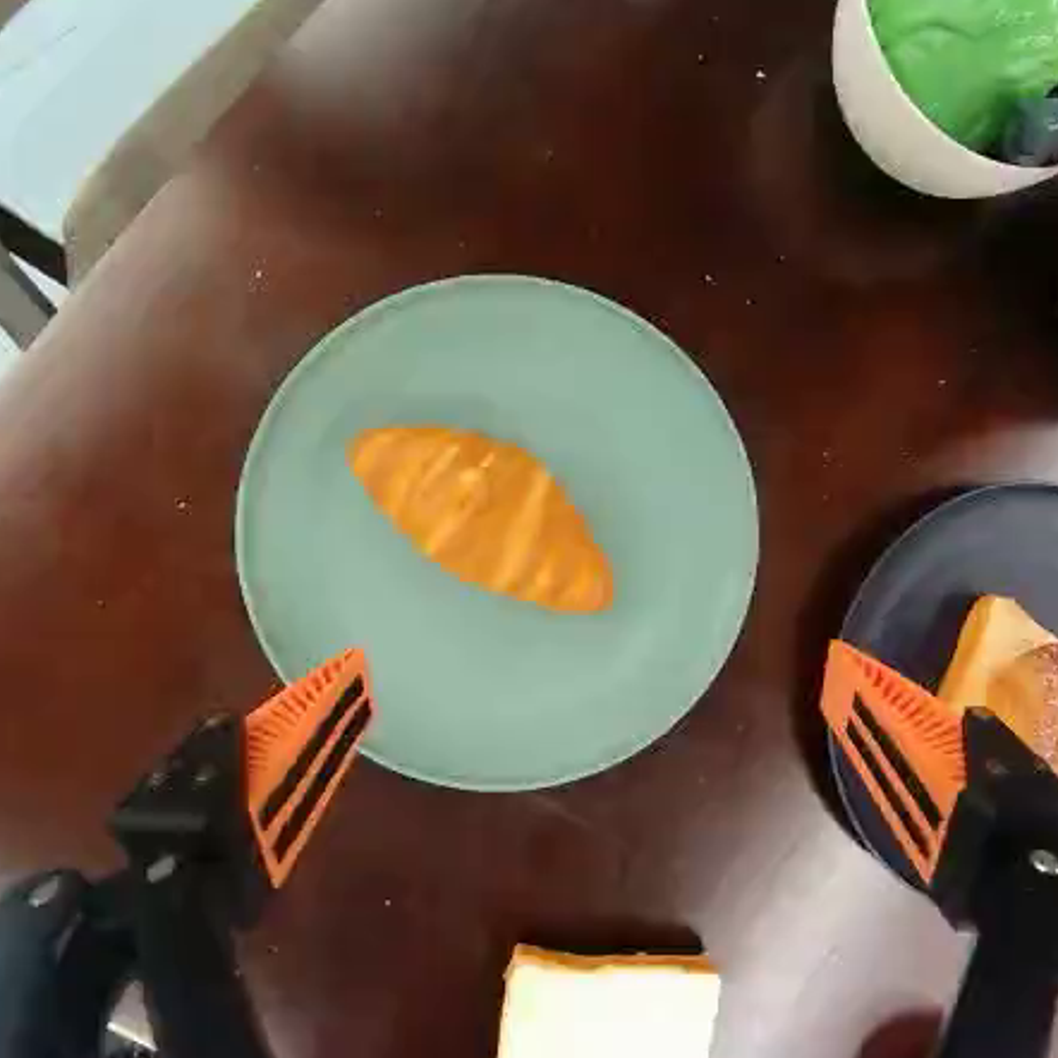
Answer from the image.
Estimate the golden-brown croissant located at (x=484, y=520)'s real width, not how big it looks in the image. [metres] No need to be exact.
0.07 metres
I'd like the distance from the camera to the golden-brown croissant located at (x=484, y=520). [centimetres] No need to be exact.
26 centimetres
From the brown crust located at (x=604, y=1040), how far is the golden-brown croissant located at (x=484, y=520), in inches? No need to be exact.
11 inches
